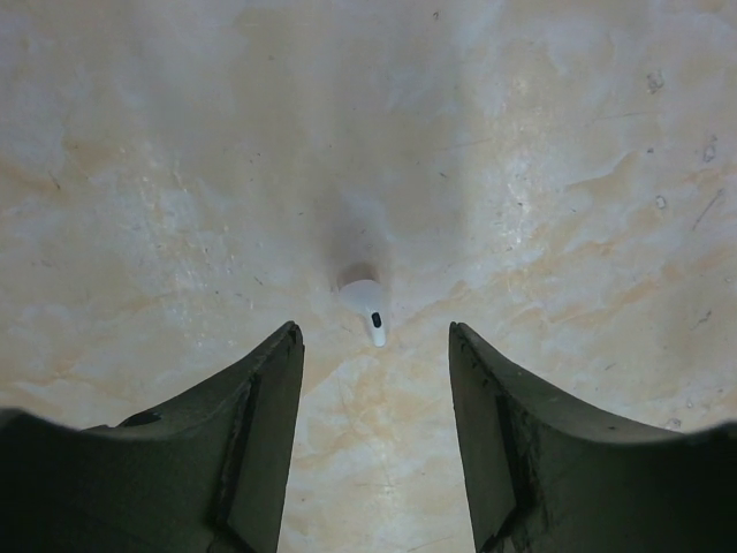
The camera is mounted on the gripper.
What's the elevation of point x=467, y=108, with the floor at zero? 0.0in.
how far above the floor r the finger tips 1.4in.
